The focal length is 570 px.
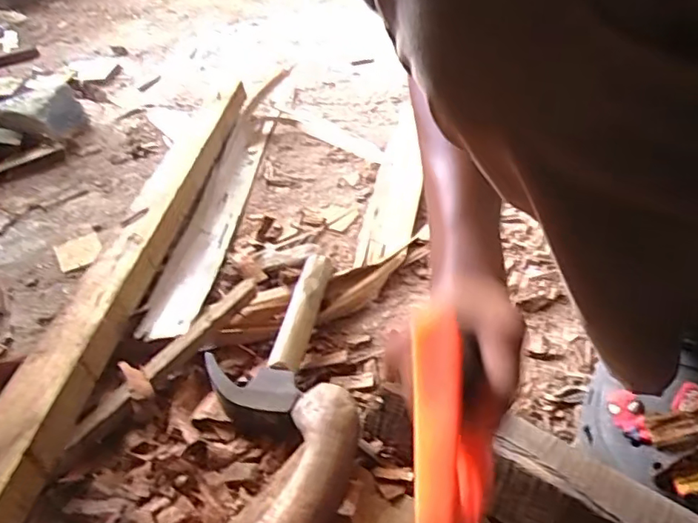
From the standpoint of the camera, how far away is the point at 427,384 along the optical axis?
26.2cm

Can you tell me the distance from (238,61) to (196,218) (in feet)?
2.720

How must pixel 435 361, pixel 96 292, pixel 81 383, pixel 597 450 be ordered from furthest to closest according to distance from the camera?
pixel 96 292 → pixel 81 383 → pixel 597 450 → pixel 435 361

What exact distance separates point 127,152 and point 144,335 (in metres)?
0.497

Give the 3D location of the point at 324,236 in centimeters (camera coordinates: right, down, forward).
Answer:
(-3.2, -3.2, 74.0)

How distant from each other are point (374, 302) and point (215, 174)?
0.375 m

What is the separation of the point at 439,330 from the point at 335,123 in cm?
78.6

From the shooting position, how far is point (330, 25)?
1.893 meters

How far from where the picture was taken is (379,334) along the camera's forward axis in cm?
59.2

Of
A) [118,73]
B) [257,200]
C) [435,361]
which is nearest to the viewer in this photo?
[435,361]

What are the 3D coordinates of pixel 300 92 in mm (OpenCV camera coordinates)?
(-104, -363, 1229)

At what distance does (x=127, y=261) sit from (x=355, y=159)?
1.299 feet

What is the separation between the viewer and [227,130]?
93.9 centimetres

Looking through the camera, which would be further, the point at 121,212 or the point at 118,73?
the point at 118,73

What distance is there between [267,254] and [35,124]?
54.4cm

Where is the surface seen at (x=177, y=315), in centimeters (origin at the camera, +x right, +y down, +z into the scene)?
(-18.4, 5.7, 61.4)

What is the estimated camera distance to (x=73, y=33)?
1.749m

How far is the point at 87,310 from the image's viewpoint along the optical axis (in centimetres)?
57.3

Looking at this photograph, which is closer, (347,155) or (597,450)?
(597,450)

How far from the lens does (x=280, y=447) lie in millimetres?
467

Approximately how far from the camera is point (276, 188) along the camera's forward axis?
0.841 meters

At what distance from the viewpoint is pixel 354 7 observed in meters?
1.974

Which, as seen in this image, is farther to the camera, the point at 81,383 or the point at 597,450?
the point at 81,383
